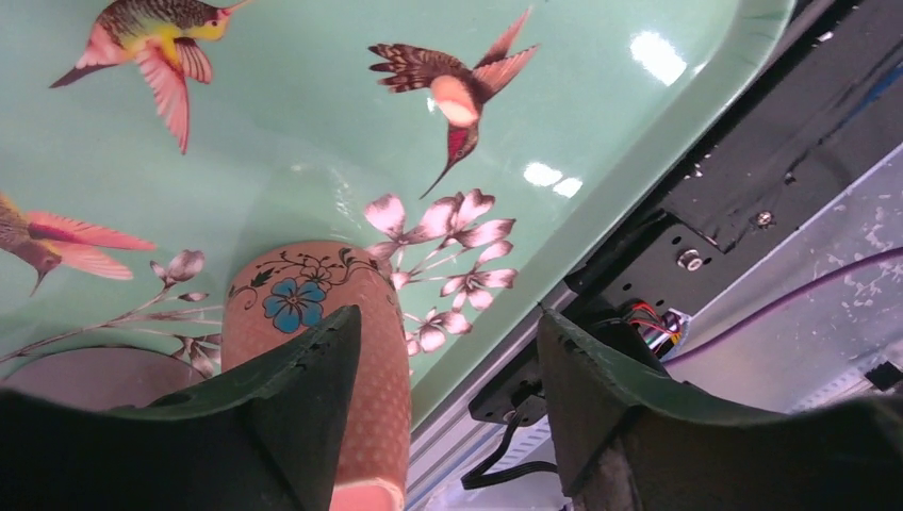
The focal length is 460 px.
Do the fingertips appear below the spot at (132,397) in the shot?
no
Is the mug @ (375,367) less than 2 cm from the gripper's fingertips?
no
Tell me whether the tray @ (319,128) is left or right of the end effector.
left
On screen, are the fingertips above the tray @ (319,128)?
no
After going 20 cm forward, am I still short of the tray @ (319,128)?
no
